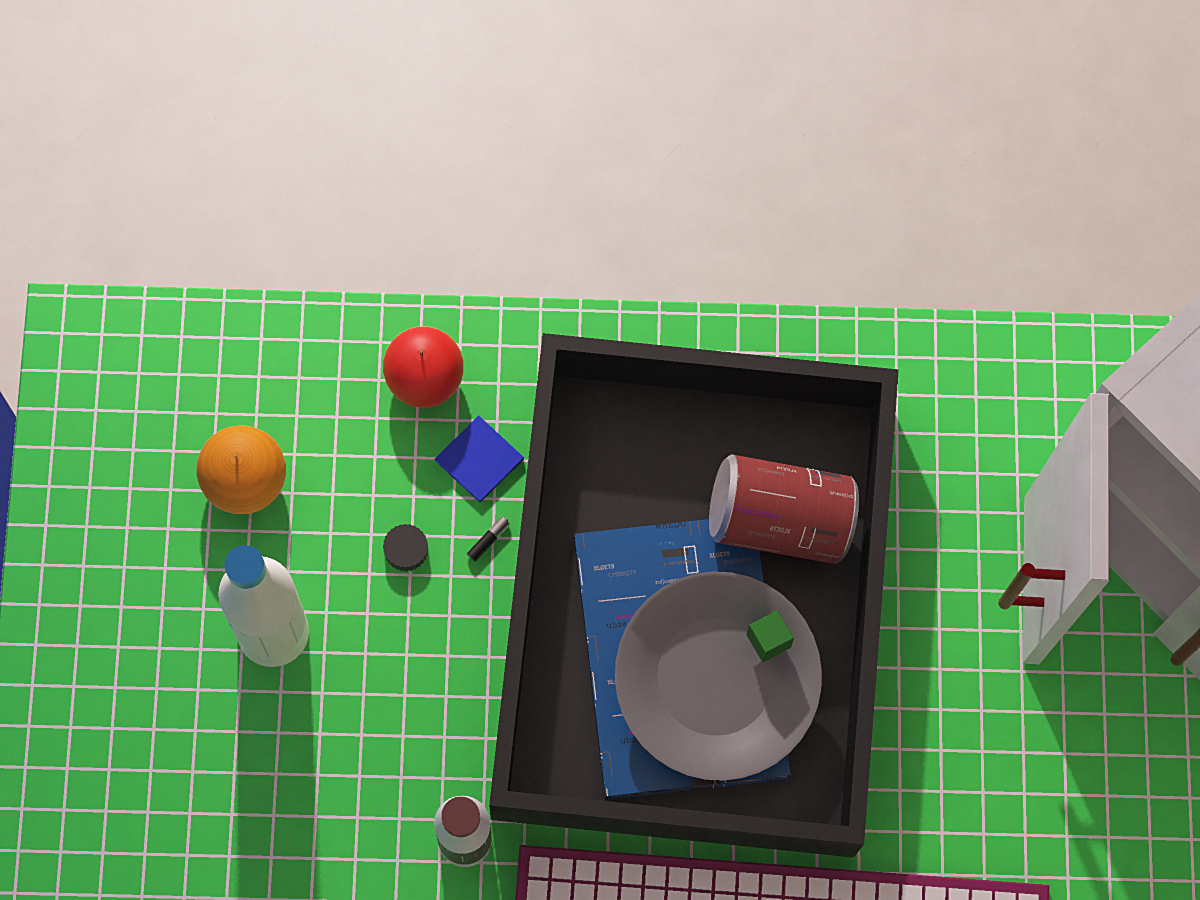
Q: Estimate how far from the lens the bottle @ 463,831 is.
A: 2.10 m
Q: Estimate the distance that separates the cube @ 770,636 and the bottle @ 463,831.
A: 0.30 m
Q: How far is pixel 1091,375 from me, looking through this camera?
A: 2.35 m
Q: Is the gap between the camera and the cap @ 405,547 smaller than 4.7 m? Answer yes or no.
A: yes
Q: How far away from the viewer does the cube @ 770,636 sit?
A: 2.20 m
Q: From the camera's point of view, is the can @ 783,509 more than 4 m away? Answer yes or no.
A: no
